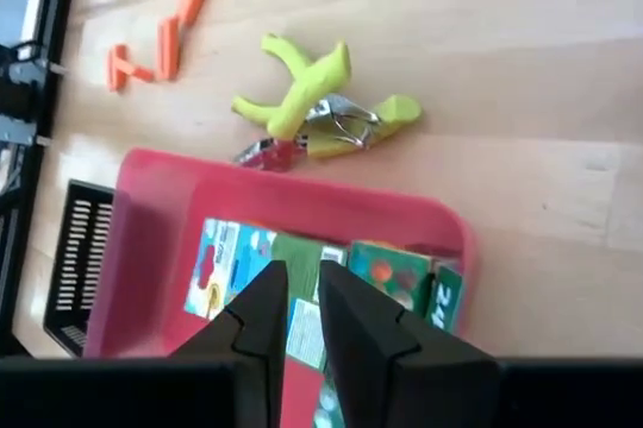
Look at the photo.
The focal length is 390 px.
To be level with the box at (x=238, y=249), the gripper must still advance 0.146 m.
The left/right displacement of the box at (x=238, y=249) relative to the tool tip is 0.032 m left.
